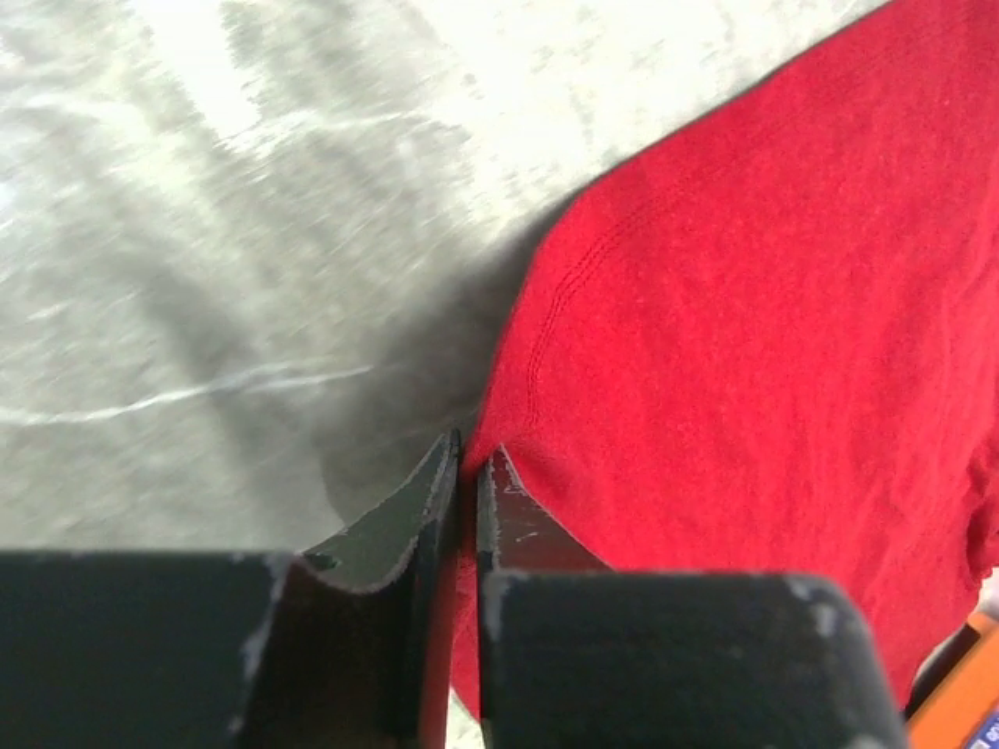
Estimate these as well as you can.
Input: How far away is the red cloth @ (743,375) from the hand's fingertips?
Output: 17.5 centimetres.
